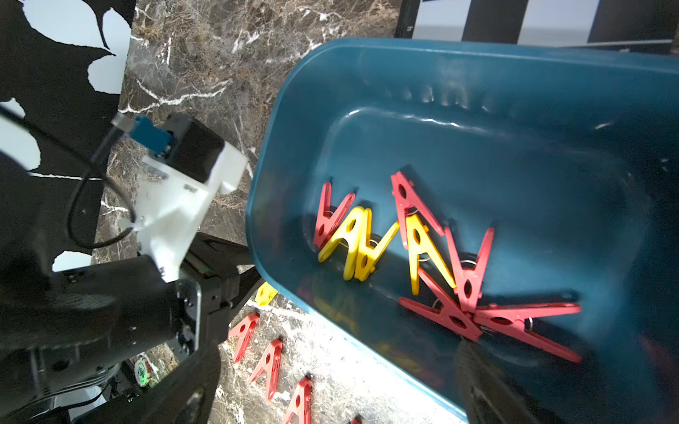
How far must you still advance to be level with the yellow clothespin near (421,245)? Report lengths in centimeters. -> 8.7 centimeters
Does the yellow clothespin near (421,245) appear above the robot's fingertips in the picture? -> Yes
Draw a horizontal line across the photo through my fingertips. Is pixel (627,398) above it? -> No
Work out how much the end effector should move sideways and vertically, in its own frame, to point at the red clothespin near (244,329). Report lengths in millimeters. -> 100 millimeters left; 127 millimeters down
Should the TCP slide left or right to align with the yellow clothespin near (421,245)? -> Right
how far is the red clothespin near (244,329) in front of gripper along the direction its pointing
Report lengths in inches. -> 4.6 inches
